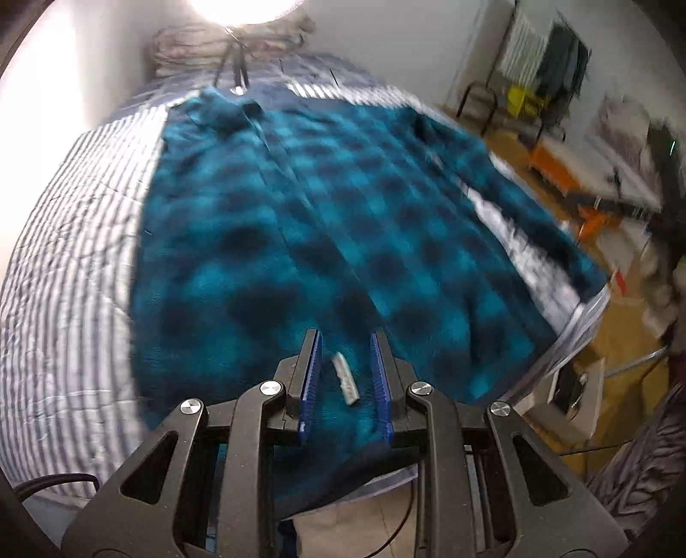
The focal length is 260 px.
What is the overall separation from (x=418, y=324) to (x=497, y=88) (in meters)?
2.529

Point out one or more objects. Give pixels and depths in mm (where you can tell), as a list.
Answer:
- small white tag (345, 377): 159 mm
- striped bed cover (64, 266)

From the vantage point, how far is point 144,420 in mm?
109

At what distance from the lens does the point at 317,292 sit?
0.191 m

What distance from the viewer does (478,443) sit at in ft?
0.205

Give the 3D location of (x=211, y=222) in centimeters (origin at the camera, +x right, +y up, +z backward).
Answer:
(-11.7, 4.3, -20.9)

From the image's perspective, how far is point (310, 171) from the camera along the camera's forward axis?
1.023ft

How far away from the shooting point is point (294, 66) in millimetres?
790

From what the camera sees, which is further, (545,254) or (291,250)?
(545,254)

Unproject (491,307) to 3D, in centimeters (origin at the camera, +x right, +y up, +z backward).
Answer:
(14.3, -3.5, -22.5)

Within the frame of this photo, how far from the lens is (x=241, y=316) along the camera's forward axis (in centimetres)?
16.8

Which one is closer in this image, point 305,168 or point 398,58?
point 305,168

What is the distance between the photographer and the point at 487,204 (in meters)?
0.349

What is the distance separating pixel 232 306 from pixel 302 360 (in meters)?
0.098

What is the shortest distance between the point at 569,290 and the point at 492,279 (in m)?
0.189

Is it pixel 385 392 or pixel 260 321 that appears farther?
pixel 260 321

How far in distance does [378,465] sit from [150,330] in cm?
17.8

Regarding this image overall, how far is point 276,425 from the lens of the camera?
2.63 inches
